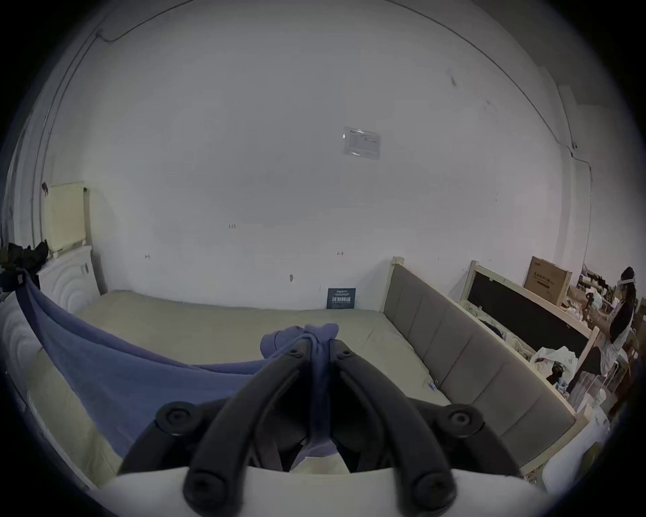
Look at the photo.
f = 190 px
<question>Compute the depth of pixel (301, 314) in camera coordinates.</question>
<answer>Approx. 1055 mm.</answer>
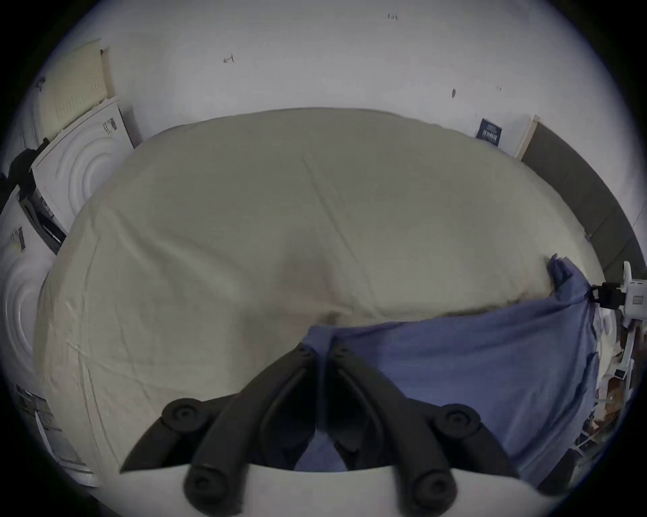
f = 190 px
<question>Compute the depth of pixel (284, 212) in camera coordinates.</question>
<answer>Approx. 214 mm.</answer>
